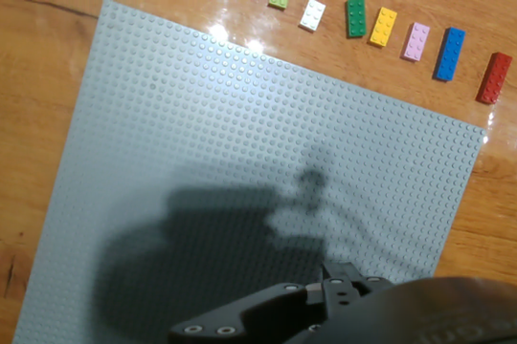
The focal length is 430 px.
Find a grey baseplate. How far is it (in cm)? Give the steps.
Position in the image: (250, 171)
Edge pixels: (58, 170), (433, 270)
Span in pixels = sqrt((433 - 58)^2 + (270 - 170)^2) = 388 px
Real span: about 38.0 cm
Depth = focal length * real span / span in pixels = 430 * 38.0 / 388 = 42.1 cm
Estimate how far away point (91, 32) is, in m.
0.382
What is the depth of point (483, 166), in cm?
44.5
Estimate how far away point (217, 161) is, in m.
0.409
